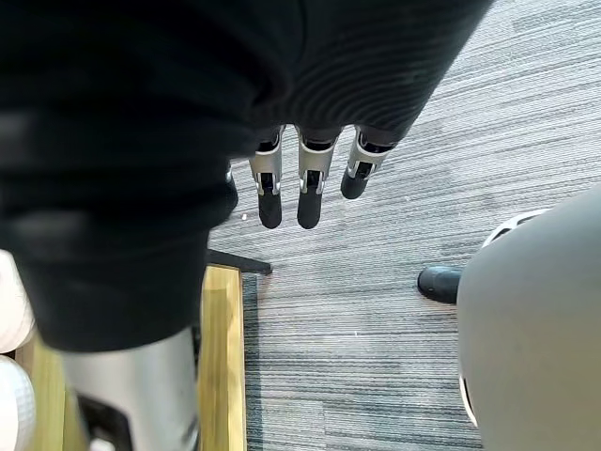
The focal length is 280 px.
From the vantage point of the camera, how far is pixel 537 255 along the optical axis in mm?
166

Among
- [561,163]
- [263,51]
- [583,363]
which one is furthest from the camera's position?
[561,163]

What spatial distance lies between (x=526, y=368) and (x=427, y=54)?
127 mm

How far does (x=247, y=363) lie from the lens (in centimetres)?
62.6

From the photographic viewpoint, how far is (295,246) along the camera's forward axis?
24.55 inches

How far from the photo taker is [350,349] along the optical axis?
548 millimetres

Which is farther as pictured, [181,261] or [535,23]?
[535,23]

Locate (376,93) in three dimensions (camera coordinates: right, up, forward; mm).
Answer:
(23, 39, 77)

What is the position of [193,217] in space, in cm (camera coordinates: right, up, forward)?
(-1.9, 0.4, 5.5)

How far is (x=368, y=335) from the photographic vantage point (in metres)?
0.54

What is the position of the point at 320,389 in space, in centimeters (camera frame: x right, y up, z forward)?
(5.5, -30.0, 55.8)

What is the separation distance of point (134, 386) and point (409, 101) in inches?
4.01

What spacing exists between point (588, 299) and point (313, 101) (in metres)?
0.13

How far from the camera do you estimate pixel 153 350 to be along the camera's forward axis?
61 mm

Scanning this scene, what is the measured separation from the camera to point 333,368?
1.818 ft

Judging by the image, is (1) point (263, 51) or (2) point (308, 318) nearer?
(1) point (263, 51)

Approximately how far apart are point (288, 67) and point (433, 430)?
1.975ft

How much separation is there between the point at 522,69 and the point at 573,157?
7.28 inches

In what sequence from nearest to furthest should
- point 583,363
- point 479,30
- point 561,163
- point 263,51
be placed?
point 263,51 < point 583,363 < point 561,163 < point 479,30

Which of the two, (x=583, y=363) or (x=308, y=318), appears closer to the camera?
(x=583, y=363)

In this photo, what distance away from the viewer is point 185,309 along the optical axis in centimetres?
6.5

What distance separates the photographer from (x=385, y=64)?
0.07m

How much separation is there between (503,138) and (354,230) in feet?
1.00
